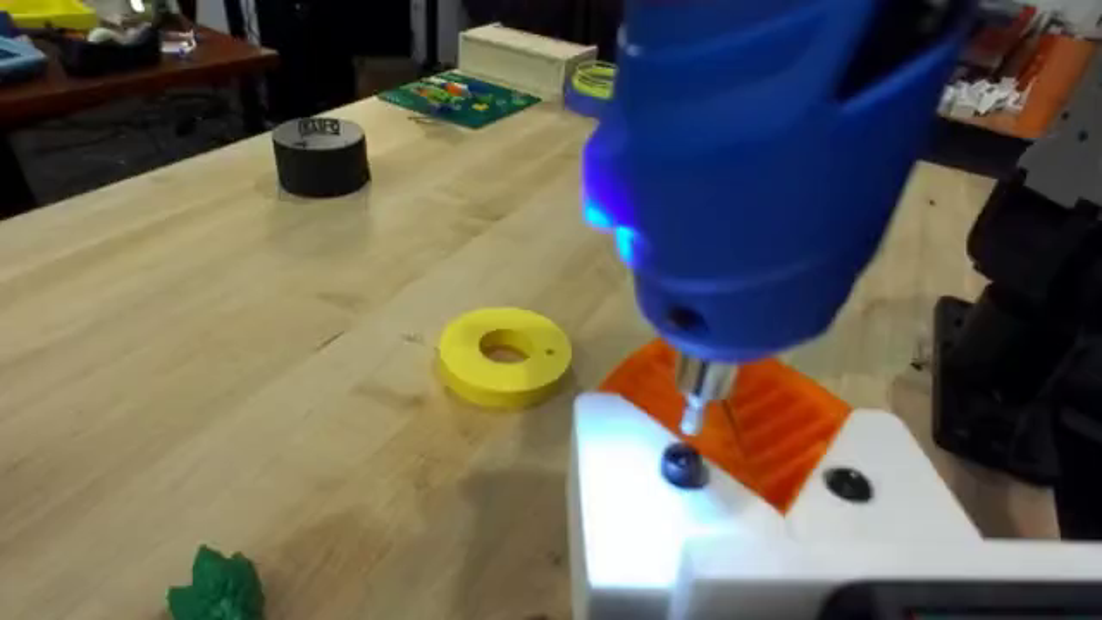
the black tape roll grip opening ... 81 mm
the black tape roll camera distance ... 587 mm
